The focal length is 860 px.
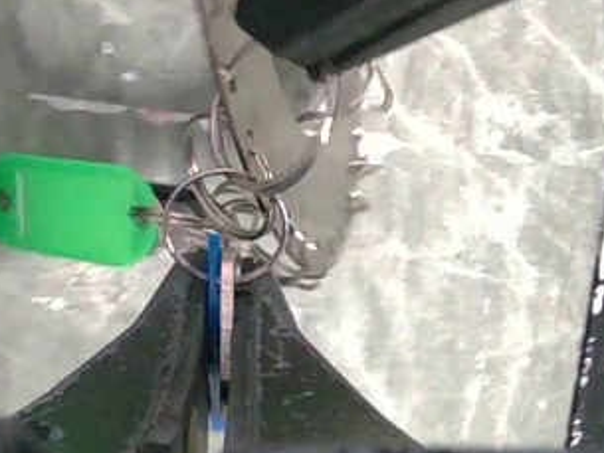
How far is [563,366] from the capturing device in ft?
1.068

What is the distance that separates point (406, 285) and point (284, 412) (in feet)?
0.642

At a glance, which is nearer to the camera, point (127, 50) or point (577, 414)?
point (127, 50)

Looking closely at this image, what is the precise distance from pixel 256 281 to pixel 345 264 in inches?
5.30

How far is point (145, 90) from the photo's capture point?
0.214m

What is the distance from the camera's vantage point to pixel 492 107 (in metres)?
0.283

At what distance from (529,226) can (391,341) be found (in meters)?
0.069

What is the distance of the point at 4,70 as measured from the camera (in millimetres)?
194

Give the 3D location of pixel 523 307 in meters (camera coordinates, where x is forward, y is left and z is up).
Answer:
(0.308, -0.078, -0.028)

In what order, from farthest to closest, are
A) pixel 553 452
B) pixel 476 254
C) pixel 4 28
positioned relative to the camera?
pixel 476 254 → pixel 4 28 → pixel 553 452

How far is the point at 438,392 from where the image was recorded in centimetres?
29.1

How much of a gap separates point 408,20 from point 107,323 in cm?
14.4

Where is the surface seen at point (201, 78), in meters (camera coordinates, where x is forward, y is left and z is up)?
(0.222, 0.027, 0.039)

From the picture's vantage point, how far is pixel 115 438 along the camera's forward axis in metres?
0.074

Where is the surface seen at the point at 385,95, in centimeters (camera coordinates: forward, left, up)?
(25.6, -2.5, 3.9)

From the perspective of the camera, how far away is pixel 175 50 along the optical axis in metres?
0.217

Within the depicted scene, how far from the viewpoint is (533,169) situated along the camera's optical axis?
0.299 m

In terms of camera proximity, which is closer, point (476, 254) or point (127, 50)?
point (127, 50)

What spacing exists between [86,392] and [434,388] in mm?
217

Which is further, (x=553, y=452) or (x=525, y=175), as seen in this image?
(x=525, y=175)

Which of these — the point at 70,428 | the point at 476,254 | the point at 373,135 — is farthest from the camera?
the point at 476,254

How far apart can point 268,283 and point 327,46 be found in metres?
0.039

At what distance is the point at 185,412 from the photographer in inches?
3.28
